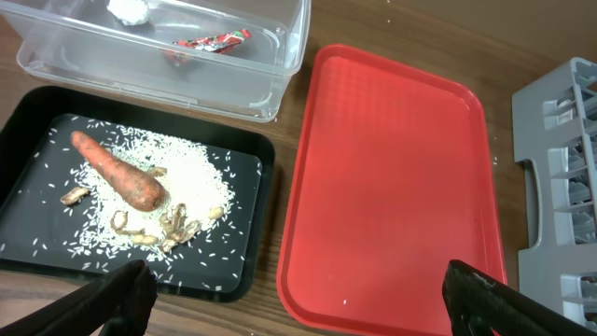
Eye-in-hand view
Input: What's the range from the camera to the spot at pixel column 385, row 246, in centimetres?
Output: 38.1 cm.
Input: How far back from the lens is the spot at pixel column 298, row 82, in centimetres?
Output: 45.1 cm.
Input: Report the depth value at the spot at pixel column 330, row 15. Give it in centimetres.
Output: 52.9 cm.
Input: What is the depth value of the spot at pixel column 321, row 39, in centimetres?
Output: 50.0 cm.
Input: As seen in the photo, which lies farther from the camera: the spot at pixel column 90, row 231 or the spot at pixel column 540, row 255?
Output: The spot at pixel column 540, row 255.
